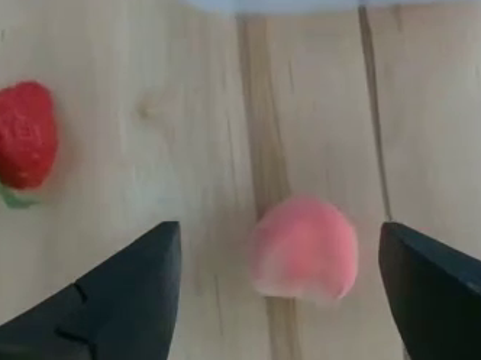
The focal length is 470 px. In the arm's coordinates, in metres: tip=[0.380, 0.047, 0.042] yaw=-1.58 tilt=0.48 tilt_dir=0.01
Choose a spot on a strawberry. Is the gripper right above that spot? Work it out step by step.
Strawberry: pixel (5, 139)
Where the gripper would land: (288, 240)
Offset right in the image ≈ -0.081 m
Offset up in the image ≈ 0.028 m
Image right, in the arm's axes = (cos(yaw), sin(yaw)) = (cos(-1.58), sin(-1.58)) = (-0.009, -1.000)
Image up, in the arm's axes = (-sin(yaw), cos(yaw)) = (1.000, -0.009)
Move = offset right × image right + offset up × image up = -0.081 × (-0.009, -1.000) + 0.028 × (1.000, -0.009) = (0.029, 0.081) m
Target = tip + move = (0.380, 0.047) + (0.029, 0.081) = (0.409, 0.128) m
Distance to move = √(0.029² + 0.081²) = 0.086 m
Lined up (within 0.02 m)? 0.086 ≥ 0.02, so no
